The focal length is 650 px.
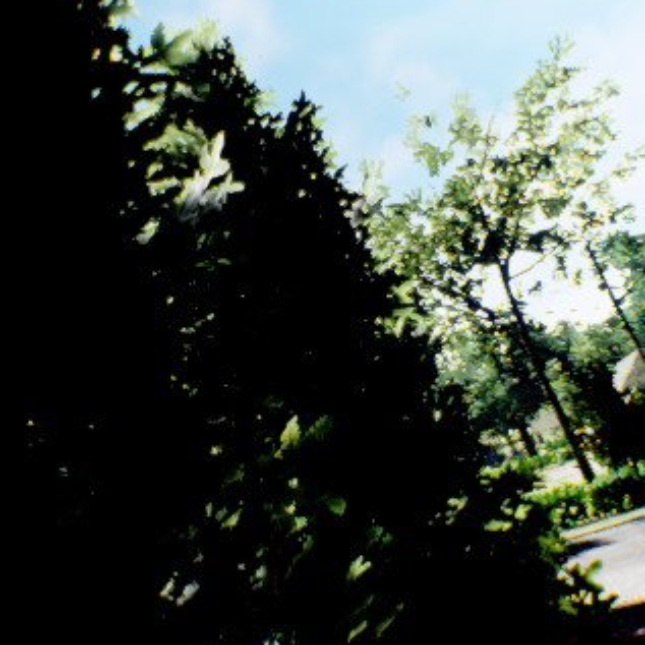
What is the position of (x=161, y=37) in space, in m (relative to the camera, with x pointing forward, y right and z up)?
(3.76, -0.97, 1.71)

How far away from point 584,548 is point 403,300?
72.3ft

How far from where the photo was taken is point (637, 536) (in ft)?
85.3

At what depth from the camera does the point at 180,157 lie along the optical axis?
8.38 m

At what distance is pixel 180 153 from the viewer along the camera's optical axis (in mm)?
8386

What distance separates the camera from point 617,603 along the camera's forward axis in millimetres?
18233

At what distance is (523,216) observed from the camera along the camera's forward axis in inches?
1503

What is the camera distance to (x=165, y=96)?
915cm

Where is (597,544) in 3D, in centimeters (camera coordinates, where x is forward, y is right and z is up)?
(2703, 1079, -872)

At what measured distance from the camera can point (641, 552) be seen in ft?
75.6

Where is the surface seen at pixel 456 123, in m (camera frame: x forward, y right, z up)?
(31.42, 6.32, 9.71)

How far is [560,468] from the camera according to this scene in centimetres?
7703

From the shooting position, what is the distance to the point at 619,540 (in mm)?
26375
